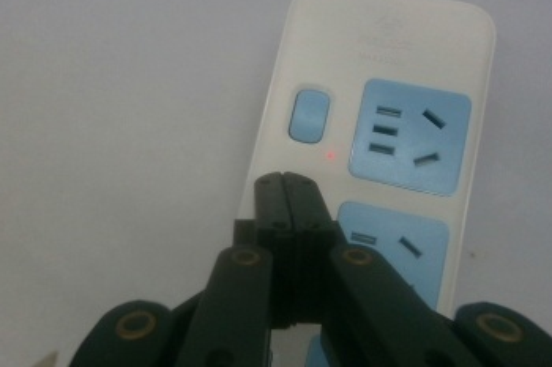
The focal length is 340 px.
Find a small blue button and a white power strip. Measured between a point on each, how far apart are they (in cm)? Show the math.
Small blue button: at (311, 104), depth ≈ 11.7 cm
White power strip: at (371, 126), depth ≈ 11.3 cm
Offset across the image ≈ 2.1 cm
Depth offset = 11.7 - 11.3 = 0.4 cm
Total distance = √(offset across the image² + depth offset²) = √(2.1² + 0.4²) = 2.1 cm
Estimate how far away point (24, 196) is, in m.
0.153
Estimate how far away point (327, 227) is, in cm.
7.5
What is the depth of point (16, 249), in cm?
15.0
